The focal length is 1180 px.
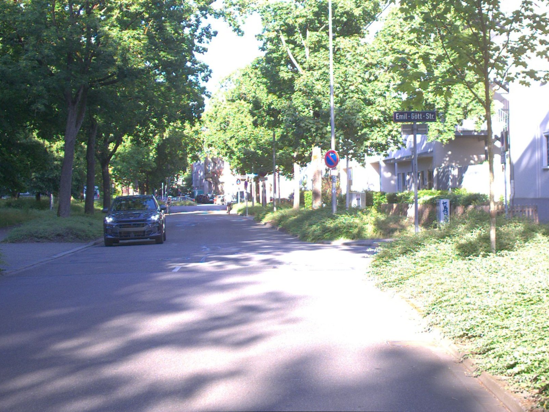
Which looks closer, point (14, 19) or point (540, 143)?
point (14, 19)

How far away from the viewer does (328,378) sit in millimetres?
9629

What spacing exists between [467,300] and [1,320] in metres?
5.86

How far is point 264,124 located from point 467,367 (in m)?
63.1

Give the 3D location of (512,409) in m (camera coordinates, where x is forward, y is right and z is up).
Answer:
(8.21, 1.67, -1.41)

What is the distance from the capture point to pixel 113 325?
44.5ft

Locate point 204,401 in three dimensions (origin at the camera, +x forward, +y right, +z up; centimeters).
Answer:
(860, -51, -142)

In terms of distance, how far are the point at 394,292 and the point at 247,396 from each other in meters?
9.35

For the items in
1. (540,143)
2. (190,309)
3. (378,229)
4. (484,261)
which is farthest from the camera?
(540,143)

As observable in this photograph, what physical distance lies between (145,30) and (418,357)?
32853 millimetres

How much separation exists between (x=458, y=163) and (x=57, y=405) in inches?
2084

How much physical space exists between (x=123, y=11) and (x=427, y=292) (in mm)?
29991

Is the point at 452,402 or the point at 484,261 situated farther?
the point at 484,261

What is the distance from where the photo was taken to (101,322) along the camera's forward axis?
13896 mm

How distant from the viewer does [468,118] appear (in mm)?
50341

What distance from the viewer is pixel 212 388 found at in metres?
9.14

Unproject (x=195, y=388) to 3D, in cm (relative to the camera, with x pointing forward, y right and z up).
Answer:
(918, -61, -141)

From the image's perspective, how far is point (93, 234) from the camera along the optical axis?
39.8 m

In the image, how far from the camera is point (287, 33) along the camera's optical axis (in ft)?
170

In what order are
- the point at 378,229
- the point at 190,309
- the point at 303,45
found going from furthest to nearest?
the point at 303,45 > the point at 378,229 > the point at 190,309

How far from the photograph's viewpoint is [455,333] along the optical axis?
11641mm

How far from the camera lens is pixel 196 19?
46.5 metres

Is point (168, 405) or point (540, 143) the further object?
point (540, 143)
